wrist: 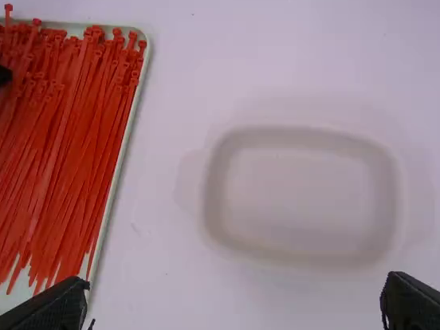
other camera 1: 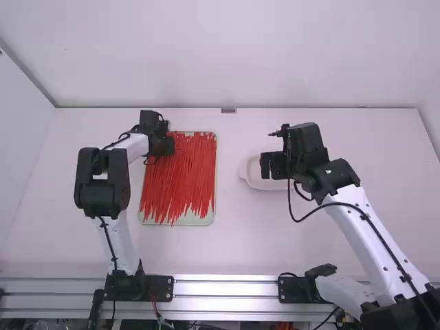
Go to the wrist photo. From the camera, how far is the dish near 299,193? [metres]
That's 0.327 m.
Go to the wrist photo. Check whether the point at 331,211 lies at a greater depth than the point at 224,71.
no
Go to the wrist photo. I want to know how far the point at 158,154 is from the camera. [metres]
Its depth is about 0.369 m.
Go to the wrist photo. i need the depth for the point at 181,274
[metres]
Roughly 0.329 m from the viewpoint.
